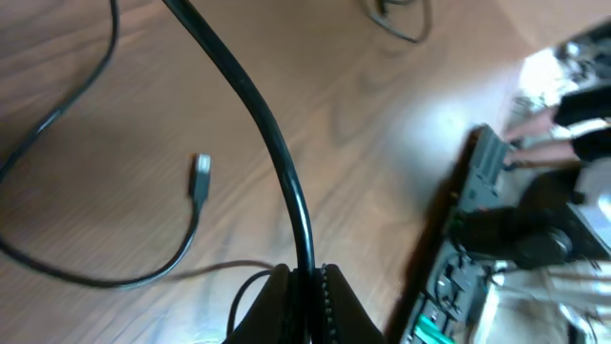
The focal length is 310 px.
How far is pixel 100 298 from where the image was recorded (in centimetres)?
22.3

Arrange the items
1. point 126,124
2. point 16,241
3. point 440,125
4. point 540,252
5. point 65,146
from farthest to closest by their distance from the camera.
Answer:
point 440,125 → point 540,252 → point 126,124 → point 65,146 → point 16,241

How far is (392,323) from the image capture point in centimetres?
34.0

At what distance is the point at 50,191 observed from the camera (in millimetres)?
224

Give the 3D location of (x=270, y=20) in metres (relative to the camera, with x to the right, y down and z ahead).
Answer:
(-0.043, -0.178, 0.360)

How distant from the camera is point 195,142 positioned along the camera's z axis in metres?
0.284

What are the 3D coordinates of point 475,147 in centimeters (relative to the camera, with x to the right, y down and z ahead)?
(25.0, -3.8, 46.0)

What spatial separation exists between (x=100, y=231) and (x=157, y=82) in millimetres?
136

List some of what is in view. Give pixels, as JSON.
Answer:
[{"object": "black cable", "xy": [250, 100]}]

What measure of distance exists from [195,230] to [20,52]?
0.628 feet

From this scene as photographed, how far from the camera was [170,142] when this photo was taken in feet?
0.897

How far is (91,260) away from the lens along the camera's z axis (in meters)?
0.226

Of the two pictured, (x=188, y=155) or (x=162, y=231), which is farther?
(x=188, y=155)

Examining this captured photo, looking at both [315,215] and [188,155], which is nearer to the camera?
[188,155]

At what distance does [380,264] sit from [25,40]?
38.3cm

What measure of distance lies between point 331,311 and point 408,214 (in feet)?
1.134

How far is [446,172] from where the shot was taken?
446mm

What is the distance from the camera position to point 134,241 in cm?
24.2
